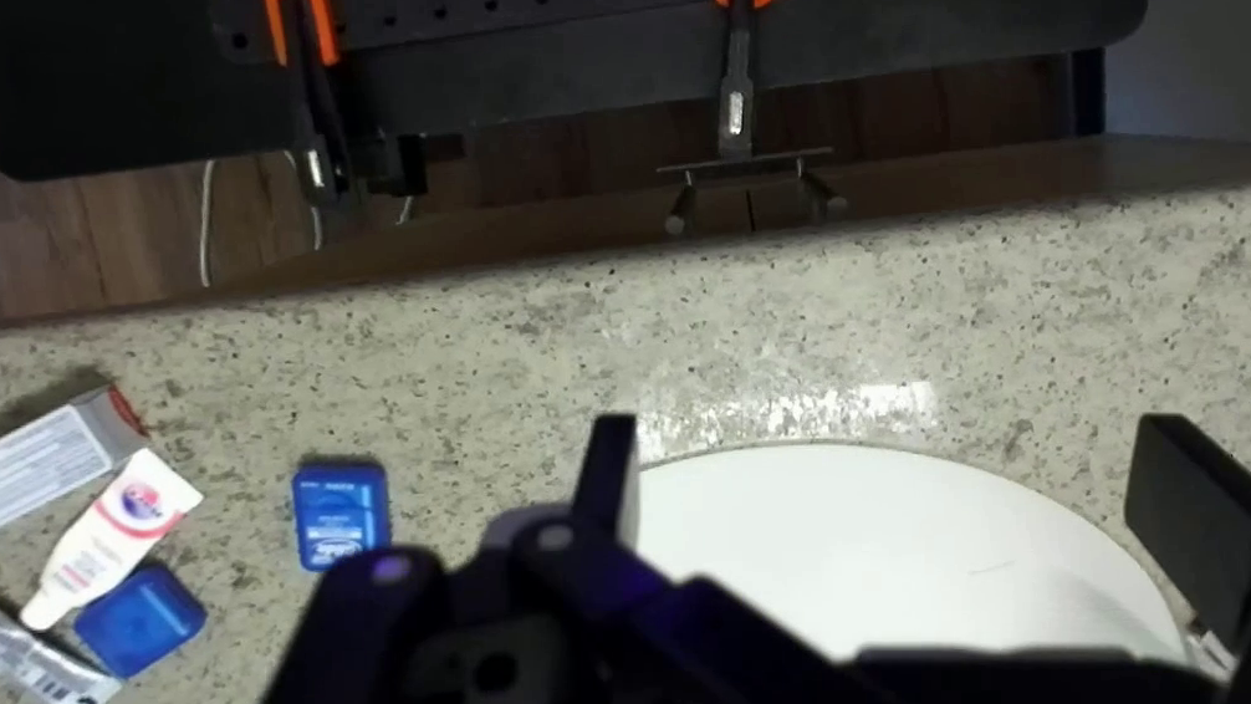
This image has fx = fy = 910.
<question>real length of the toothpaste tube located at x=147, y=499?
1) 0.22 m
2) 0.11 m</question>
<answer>2</answer>
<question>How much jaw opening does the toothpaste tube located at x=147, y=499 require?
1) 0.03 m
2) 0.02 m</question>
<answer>1</answer>
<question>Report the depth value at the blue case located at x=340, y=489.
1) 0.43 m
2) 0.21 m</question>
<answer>1</answer>
